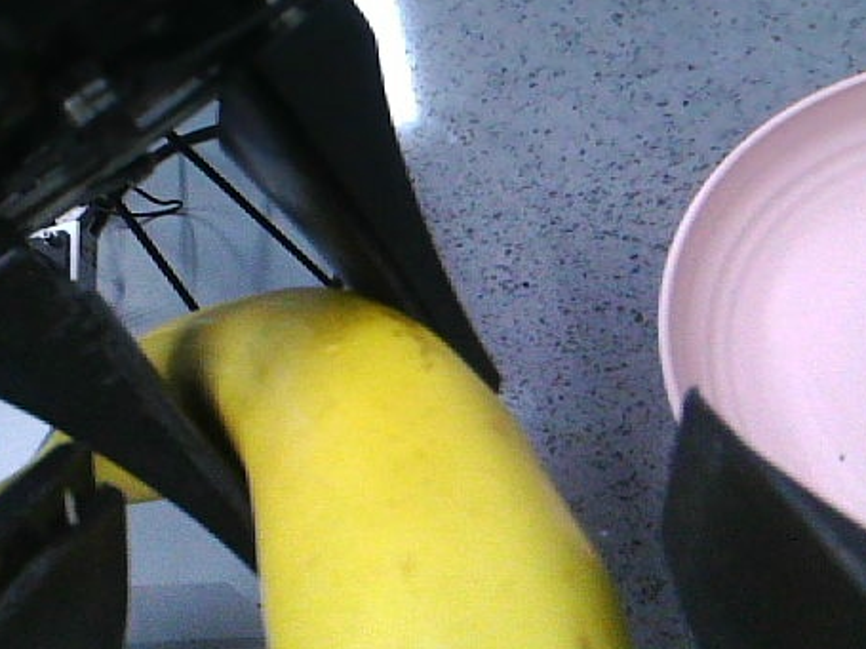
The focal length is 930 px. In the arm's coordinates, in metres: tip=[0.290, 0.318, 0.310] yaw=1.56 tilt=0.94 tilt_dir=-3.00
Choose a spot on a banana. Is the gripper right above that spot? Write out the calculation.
Banana: at (440, 592)
Where the gripper would land: (392, 503)
Offset right in the picture ≈ 0.008 m
Offset up in the picture ≈ -0.015 m
Picture right, in the arm's axes = (cos(yaw), sin(yaw)) = (cos(1.56), sin(1.56)) = (0.011, 1.000)
Picture up, in the arm's axes = (-sin(yaw), cos(yaw)) = (-1.000, 0.011)
Move = offset right × picture right + offset up × picture up = 0.008 × (0.011, 1.000) + (-0.015) × (-1.000, 0.011) = (0.015, 0.008) m
Goal = tip + move = (0.290, 0.318) + (0.015, 0.008) = (0.305, 0.326) m
Distance to move = √(0.015² + 0.008²) = 0.017 m
Lined up (within 0.02 m)? 0.017 < 0.02, so yes
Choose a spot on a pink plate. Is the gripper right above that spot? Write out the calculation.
Pink plate: at (821, 311)
Where the gripper would land: (392, 503)
Offset right in the picture ≈ 0.104 m
Offset up in the picture ≈ 0.108 m
Picture right, in the arm's axes = (cos(yaw), sin(yaw)) = (cos(1.56), sin(1.56)) = (0.011, 1.000)
Picture up, in the arm's axes = (-sin(yaw), cos(yaw)) = (-1.000, 0.011)
Move = offset right × picture right + offset up × picture up = 0.104 × (0.011, 1.000) + 0.108 × (-1.000, 0.011) = (-0.107, 0.105) m
Goal = tip + move = (0.290, 0.318) + (-0.107, 0.105) = (0.183, 0.423) m
Distance to move = √((-0.107)² + 0.105²) = 0.150 m
Lined up (within 0.02 m)? 0.150 ≥ 0.02, so no
